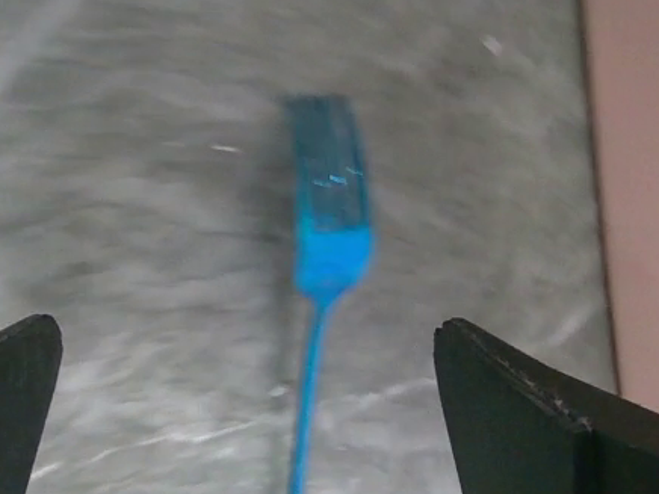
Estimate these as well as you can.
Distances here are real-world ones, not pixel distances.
| range the spot at pixel column 413, row 490 to the spot at pixel column 176, row 139 | 7.0 inches |
| range the spot at pixel column 556, row 322 to the spot at pixel column 632, row 308 | 1.1 inches |
| range the spot at pixel column 200, row 379 to the spot at pixel column 83, row 467 | 1.7 inches |
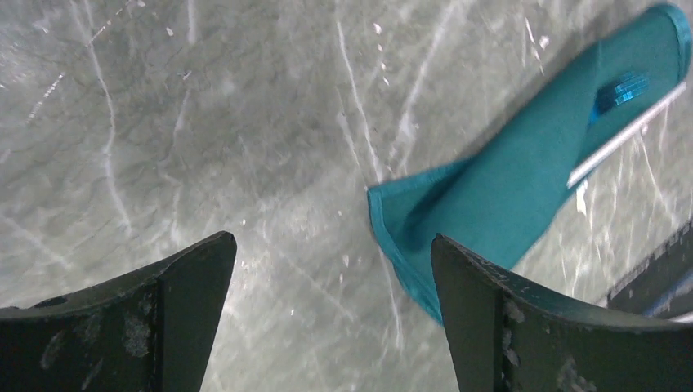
| range the spot at pixel column 343, row 99 to the spot at pixel column 528, row 248 | 6.6 inches |
| range the spot at pixel column 249, row 375 to the spot at pixel column 216, row 119 | 6.5 inches |
| range the spot at pixel column 593, row 309 to the spot at pixel column 413, row 149 | 6.5 inches |
